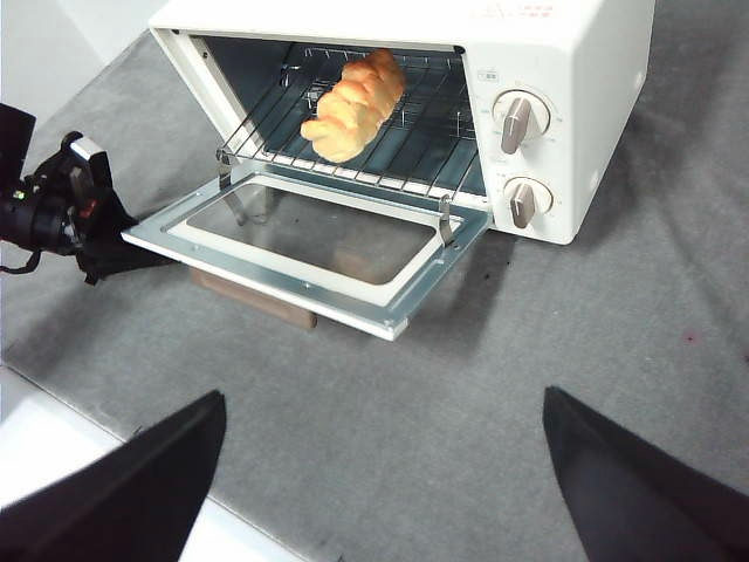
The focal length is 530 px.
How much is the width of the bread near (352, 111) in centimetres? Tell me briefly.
Around 4.9 centimeters, I'd say.
